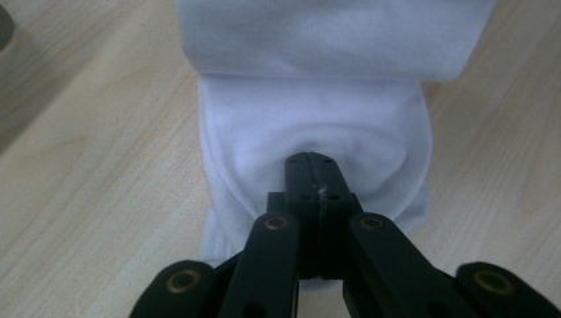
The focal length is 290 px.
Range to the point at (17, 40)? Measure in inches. about 5 inches
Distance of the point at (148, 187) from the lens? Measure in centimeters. about 12 centimeters
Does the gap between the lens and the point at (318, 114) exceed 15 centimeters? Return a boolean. false
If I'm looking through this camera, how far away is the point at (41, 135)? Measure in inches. about 5 inches
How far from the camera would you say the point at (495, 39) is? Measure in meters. about 0.14 meters
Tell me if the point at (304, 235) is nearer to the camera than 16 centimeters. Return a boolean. true
